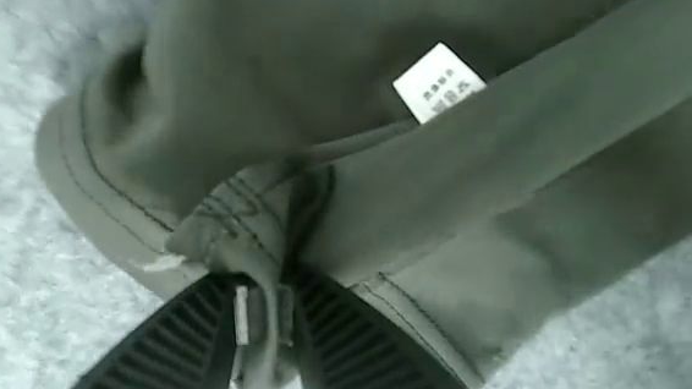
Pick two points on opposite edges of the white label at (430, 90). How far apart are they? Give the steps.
Actual span ≈ 1.8 cm
Opposite edges: (410, 109), (464, 61)
Span in pixels = sqrt((464 - 410)^2 + (109 - 61)^2) = 72 px
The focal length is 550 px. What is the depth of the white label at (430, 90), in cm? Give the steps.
Depth = focal length * actual span / span in pixels = 550 * 1.8 / 72 = 13.8 cm
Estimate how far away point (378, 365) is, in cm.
9.4
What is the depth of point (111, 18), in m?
0.148
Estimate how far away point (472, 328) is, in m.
0.178
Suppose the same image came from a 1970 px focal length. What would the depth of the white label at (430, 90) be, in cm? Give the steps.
Depth = focal length * actual span / span in pixels = 1970 * 1.8 / 72 = 49.2 cm
